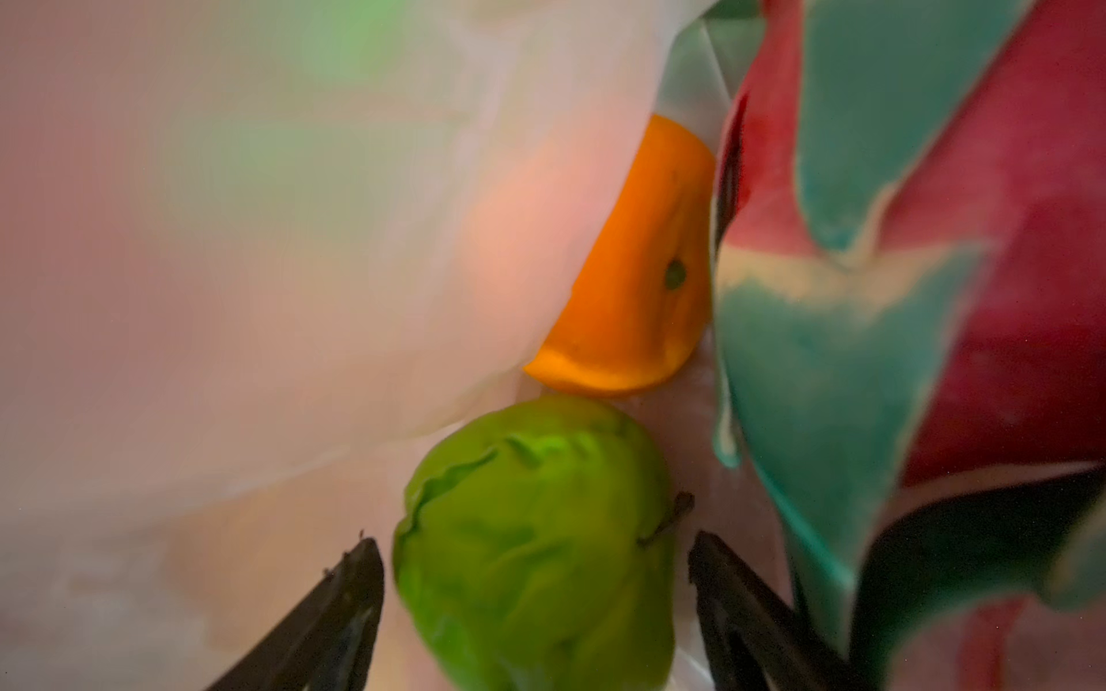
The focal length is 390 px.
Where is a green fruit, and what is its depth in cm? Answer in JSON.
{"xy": [536, 593], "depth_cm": 7.5}
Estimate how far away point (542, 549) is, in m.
0.08
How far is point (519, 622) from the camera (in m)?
0.07
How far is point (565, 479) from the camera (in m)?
0.08
